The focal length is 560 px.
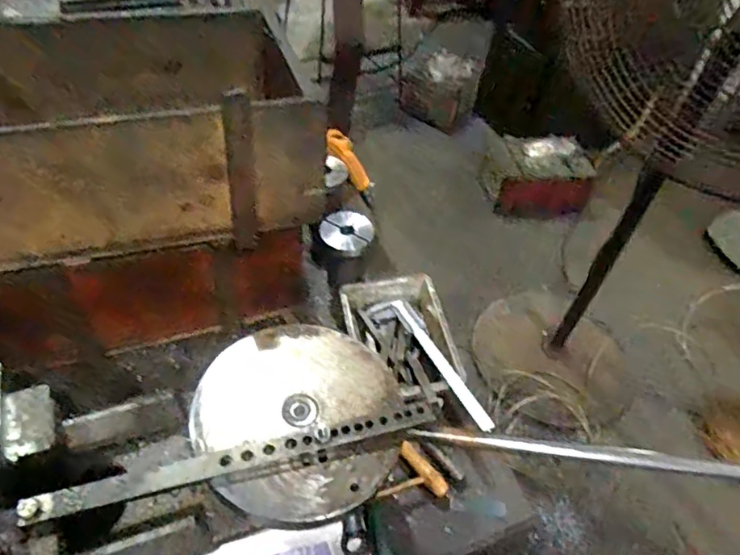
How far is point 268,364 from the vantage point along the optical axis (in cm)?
53.3

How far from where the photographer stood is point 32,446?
0.462 metres

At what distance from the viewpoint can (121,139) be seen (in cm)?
49.1

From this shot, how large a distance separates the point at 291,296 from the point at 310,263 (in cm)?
9.2

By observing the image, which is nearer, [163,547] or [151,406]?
[163,547]

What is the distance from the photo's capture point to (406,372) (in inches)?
26.92

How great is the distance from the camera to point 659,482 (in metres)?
1.579

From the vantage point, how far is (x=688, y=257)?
73.79 inches

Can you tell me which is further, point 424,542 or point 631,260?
point 631,260

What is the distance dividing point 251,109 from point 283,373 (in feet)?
0.808

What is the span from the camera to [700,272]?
1.872 metres

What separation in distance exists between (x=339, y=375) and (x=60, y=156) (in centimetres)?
31.8

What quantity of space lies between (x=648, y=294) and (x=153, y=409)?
163.5 centimetres

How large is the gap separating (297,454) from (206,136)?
296 mm

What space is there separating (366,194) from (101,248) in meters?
0.512

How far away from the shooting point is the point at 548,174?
6.867ft

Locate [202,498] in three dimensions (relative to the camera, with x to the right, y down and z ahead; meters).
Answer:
(-0.142, 0.189, 0.474)

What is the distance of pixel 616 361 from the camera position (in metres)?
1.559

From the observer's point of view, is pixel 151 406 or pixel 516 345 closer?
pixel 151 406

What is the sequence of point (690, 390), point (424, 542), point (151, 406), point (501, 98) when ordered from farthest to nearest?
point (501, 98), point (690, 390), point (424, 542), point (151, 406)

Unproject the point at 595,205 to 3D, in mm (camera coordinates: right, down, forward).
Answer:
(830, -265, 2042)

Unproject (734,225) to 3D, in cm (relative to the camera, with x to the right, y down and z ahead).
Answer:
(136.9, -19.5, 208.5)

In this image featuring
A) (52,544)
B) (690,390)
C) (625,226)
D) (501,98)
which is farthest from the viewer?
(501,98)
